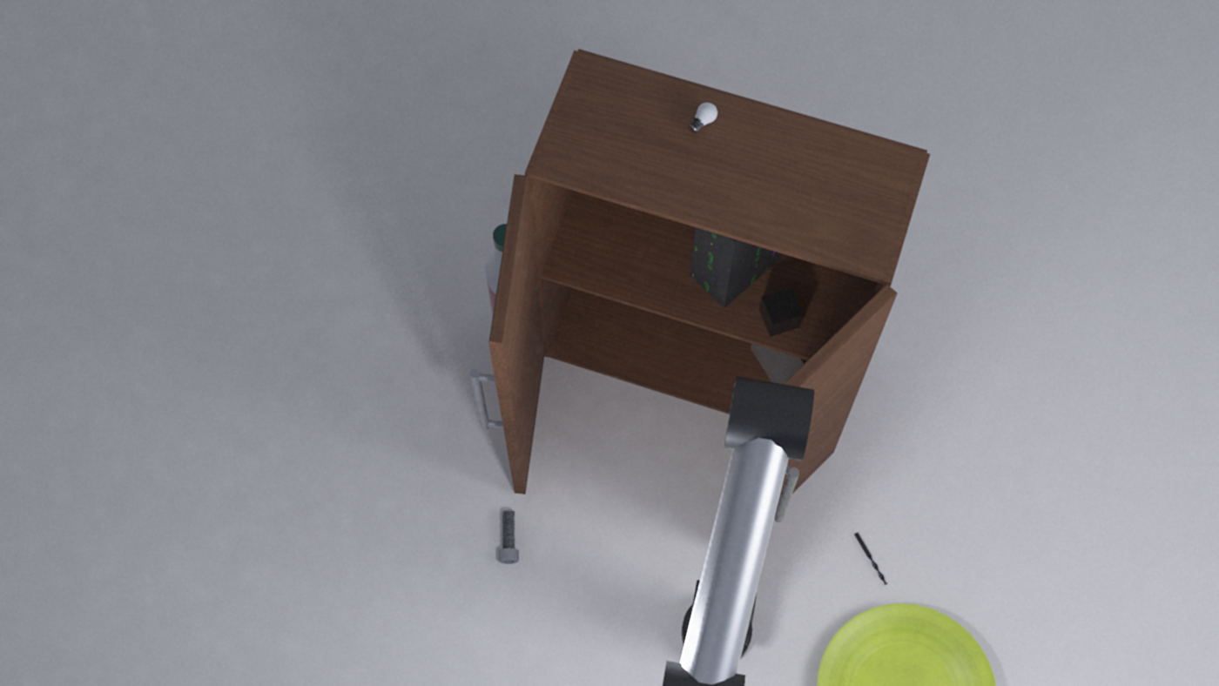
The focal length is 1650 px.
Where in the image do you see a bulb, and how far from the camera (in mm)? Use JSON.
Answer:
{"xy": [703, 117], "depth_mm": 1679}

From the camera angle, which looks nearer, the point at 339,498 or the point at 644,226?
the point at 644,226

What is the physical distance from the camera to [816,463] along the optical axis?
2.03 meters

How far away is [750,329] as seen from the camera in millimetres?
1874

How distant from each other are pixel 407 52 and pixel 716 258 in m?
0.72

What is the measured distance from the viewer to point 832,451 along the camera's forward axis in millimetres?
2064

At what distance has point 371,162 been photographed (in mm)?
2240

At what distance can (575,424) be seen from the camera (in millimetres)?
2097

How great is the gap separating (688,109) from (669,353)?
0.49 metres

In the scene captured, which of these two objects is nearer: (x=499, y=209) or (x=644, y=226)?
(x=644, y=226)

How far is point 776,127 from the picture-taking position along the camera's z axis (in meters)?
1.69

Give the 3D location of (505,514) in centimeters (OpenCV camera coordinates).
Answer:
(-12.8, 21.1, 203.3)

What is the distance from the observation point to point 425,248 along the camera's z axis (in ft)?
7.19

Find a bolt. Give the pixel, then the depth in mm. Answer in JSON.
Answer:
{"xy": [508, 539], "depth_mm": 2020}

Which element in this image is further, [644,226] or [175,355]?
[175,355]

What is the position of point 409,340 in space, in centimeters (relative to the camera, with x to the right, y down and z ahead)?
(-25.9, -0.3, 214.0)

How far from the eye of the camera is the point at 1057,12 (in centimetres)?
233.4

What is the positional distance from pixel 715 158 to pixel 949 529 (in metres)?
0.64

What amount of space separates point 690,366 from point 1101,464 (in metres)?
0.53
